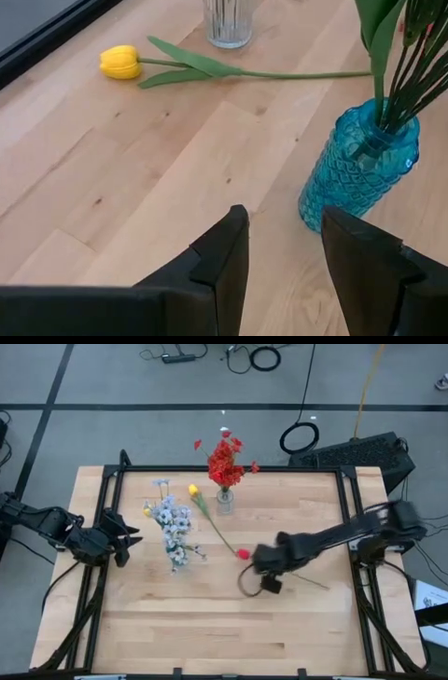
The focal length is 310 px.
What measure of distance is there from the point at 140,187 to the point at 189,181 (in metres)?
0.04

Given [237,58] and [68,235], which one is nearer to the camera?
[68,235]

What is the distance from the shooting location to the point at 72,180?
0.30m

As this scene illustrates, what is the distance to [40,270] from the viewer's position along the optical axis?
0.27 m

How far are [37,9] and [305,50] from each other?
6.071 ft

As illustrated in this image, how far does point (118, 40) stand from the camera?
1.302ft

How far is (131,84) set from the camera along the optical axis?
362mm

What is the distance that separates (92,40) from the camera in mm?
398

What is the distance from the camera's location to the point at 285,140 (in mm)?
324

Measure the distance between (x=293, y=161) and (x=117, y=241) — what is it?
179 millimetres

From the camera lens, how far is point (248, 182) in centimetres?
30.0

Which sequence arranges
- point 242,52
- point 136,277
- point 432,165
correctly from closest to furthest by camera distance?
1. point 136,277
2. point 432,165
3. point 242,52

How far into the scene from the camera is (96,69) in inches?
14.70

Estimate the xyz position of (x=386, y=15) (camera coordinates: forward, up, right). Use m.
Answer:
(0.115, 0.059, 0.063)

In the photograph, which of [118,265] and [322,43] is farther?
[322,43]

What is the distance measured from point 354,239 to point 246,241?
3.2 centimetres

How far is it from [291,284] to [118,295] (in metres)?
0.24

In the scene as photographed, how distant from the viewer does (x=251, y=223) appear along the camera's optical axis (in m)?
0.28

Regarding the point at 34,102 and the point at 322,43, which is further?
the point at 322,43

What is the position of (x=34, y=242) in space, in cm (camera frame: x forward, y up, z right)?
(27.6, -6.2, -15.8)

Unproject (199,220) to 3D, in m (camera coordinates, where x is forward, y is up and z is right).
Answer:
(0.283, -0.047, -0.021)

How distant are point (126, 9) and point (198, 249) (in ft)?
1.44

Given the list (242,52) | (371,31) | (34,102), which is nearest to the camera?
(371,31)
